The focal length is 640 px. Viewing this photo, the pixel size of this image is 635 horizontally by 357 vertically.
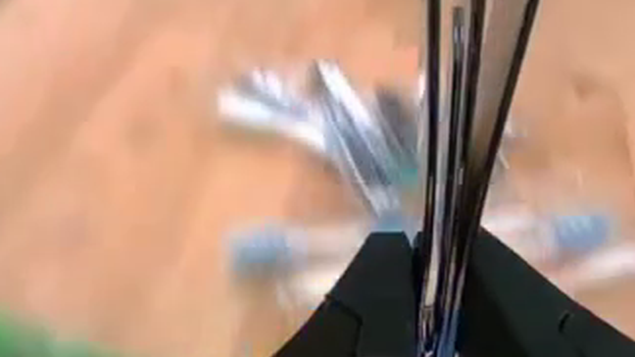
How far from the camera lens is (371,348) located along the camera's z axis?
65mm

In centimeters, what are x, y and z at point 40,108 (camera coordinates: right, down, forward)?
(-17.3, -4.4, 41.2)

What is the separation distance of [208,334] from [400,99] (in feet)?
0.601

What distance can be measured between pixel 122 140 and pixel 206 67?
0.260 ft

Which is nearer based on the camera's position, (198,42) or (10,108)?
(10,108)

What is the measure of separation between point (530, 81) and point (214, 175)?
0.211m

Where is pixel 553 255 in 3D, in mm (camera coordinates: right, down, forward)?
(116, 38, 304)

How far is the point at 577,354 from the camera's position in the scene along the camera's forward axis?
62mm

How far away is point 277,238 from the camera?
1.067 ft

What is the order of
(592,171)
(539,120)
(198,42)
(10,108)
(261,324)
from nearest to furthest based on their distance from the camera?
(261,324) < (592,171) < (539,120) < (10,108) < (198,42)

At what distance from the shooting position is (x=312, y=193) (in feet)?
1.141

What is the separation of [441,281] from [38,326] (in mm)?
264

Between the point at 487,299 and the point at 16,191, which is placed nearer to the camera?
the point at 487,299

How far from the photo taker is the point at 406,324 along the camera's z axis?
7.1cm

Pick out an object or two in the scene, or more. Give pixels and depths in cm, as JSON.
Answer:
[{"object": "tube", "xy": [363, 144], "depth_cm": 35.5}]

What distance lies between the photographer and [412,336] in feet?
0.226

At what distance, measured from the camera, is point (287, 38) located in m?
0.453

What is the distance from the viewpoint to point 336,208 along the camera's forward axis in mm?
339
